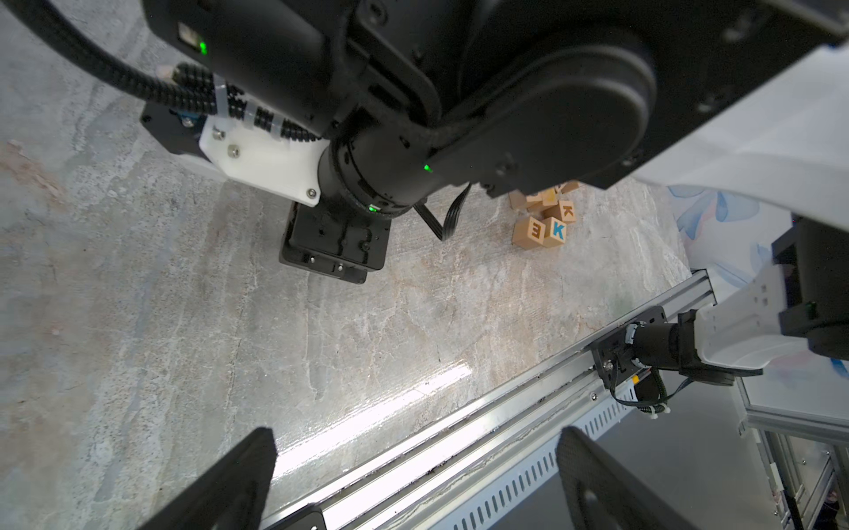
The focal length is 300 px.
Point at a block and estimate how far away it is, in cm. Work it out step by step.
Position in the image: (529, 229)
Opposite edges: (526, 249), (531, 217)
Span in pixels = √((531 − 526)² + (249 − 217)²) = 32 px
Actual span ≈ 4.2 cm
Depth = focal length × actual span ÷ span in pixels = 300 × 4.2 ÷ 32 = 39.4 cm
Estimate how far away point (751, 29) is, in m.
0.060
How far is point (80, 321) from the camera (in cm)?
22.7
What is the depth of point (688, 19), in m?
0.060
